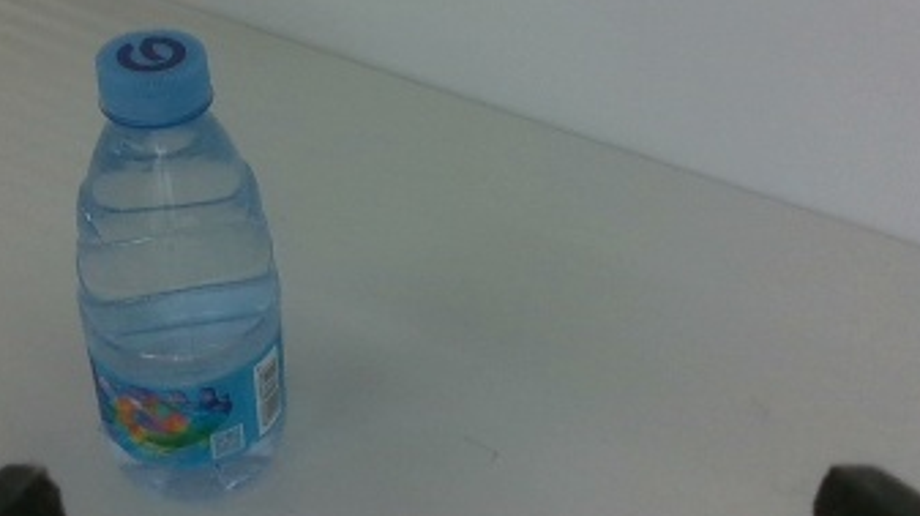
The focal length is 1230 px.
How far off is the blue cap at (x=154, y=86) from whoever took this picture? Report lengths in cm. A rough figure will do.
34 cm.
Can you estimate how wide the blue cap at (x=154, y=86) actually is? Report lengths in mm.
30 mm.
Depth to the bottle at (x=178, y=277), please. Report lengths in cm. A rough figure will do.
37 cm.
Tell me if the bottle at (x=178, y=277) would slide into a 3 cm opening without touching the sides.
No.
